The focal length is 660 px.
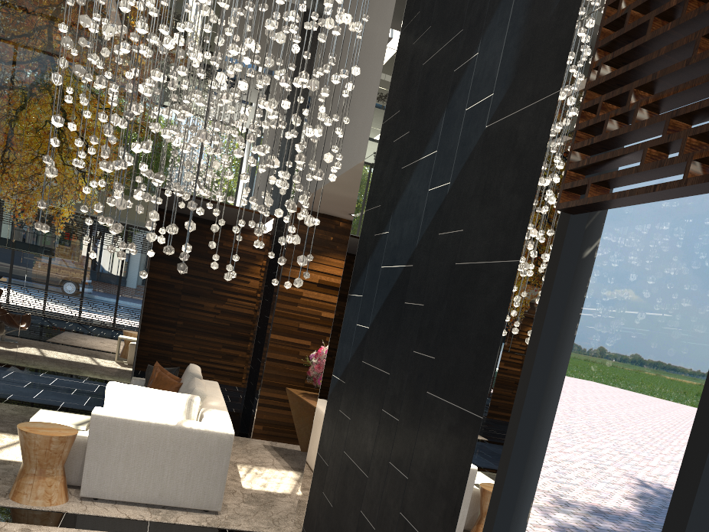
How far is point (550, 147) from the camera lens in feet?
7.60

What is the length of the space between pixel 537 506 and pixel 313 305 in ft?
20.7

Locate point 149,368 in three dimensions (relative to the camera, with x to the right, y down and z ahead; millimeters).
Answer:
(-2220, 1097, 7138)

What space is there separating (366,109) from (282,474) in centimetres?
351

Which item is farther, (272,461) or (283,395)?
(283,395)

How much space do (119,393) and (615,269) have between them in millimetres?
4098

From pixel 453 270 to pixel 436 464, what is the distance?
83 cm

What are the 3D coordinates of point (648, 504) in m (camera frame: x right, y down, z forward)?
(0.67, 0.53, 1.40)

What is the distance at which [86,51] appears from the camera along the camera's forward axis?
7964 mm

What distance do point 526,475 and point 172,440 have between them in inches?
138

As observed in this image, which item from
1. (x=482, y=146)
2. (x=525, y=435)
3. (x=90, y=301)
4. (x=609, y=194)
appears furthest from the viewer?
(x=90, y=301)

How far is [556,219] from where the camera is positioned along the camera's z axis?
216 cm

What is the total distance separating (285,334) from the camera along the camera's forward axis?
7.97 metres

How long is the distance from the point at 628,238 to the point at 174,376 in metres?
5.73

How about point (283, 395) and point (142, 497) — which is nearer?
point (142, 497)

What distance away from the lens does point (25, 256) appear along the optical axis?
8.57 metres

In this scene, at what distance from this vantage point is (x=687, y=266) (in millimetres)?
1524

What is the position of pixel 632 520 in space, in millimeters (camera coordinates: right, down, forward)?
(649, 580, 1434)

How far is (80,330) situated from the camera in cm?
869

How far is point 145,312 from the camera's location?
11.7 metres

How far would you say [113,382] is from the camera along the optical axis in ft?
16.4

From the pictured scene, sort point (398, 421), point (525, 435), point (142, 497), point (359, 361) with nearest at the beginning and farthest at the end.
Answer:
point (525, 435) → point (398, 421) → point (359, 361) → point (142, 497)

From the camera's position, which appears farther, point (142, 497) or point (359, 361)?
point (142, 497)
